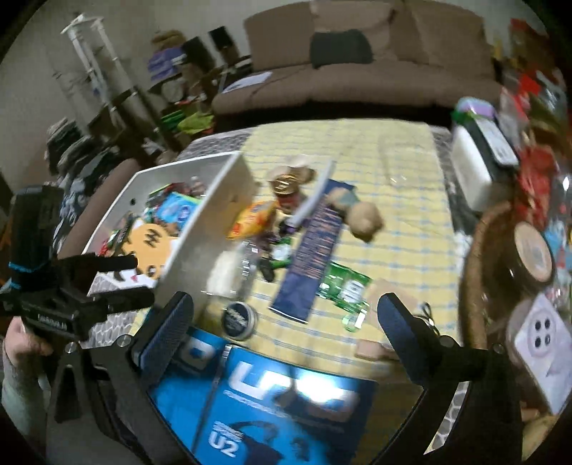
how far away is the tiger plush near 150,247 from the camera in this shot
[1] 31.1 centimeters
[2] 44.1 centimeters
[1] 31.1 centimeters
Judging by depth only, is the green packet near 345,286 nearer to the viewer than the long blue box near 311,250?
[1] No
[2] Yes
[2] Yes
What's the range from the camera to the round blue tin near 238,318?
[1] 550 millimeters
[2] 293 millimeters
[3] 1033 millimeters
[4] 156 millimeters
[2] 293 millimeters
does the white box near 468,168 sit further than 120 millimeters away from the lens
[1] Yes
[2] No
[1] Yes
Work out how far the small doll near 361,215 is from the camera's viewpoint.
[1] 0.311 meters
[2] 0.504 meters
[1] 0.311 meters
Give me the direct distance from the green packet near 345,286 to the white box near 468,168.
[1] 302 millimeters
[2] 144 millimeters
[1] 302 millimeters
